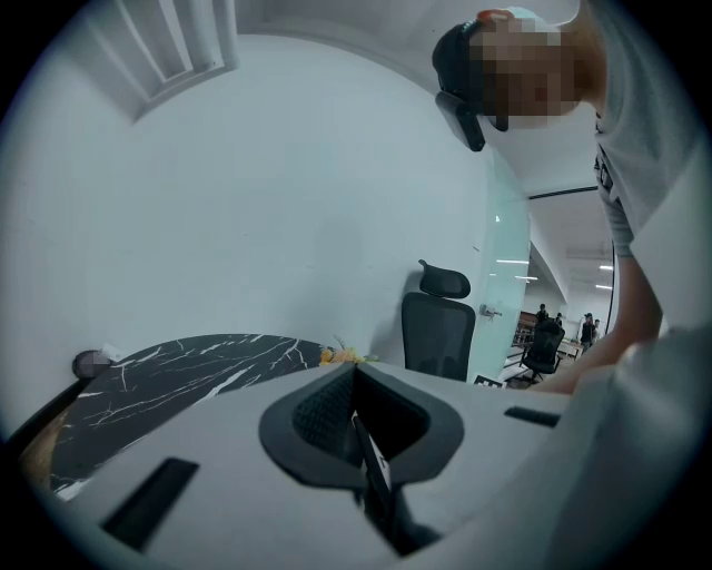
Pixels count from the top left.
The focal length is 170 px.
Question: How far away from the viewer does the office chair near (x=436, y=326) sit?
Answer: 0.730 meters

Question: What depth does the camera see pixel (x=483, y=215) at?
Answer: 1.040 meters

Question: Looking at this photo, is pixel (x=454, y=349) or pixel (x=405, y=313) farther from where the picture was taken?
Answer: Pixel (x=454, y=349)

Question: Which is the closer of the two, pixel (x=463, y=365) or pixel (x=261, y=243)?
Answer: Pixel (x=261, y=243)

Question: What's the depth of pixel (x=283, y=251) in this frame?
Answer: 0.648 meters

